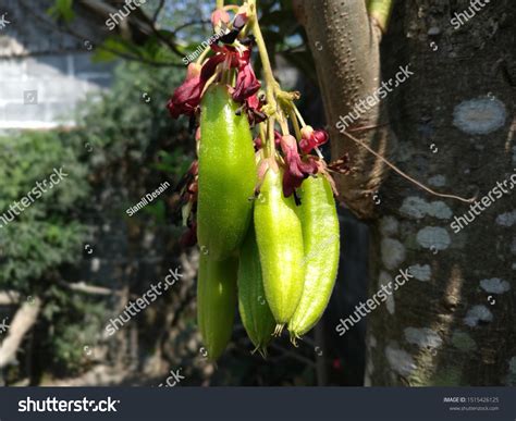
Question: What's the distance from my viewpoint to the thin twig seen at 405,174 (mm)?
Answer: About 382 mm

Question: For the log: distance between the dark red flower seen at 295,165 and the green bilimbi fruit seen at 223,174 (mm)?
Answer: About 28 mm

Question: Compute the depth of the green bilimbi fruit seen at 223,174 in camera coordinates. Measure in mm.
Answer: About 299 mm

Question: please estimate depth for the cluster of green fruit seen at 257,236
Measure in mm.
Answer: About 309 mm

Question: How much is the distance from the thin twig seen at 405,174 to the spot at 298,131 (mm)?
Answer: About 77 mm

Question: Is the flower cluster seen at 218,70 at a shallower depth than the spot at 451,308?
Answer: Yes

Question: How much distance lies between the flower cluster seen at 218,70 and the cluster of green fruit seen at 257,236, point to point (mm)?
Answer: About 62 mm

